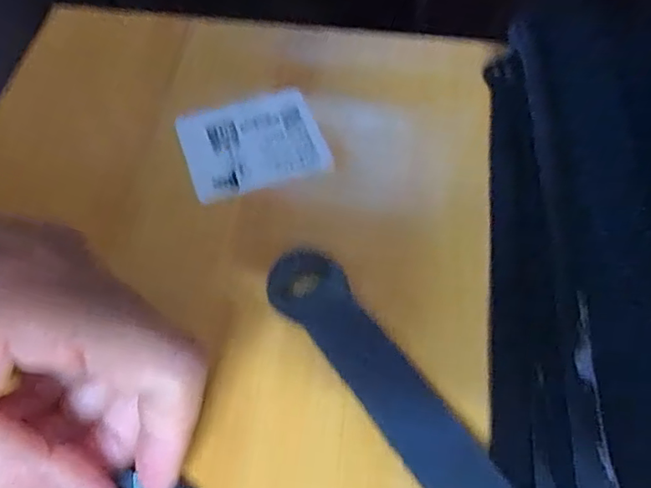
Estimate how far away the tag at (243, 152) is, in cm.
24.9
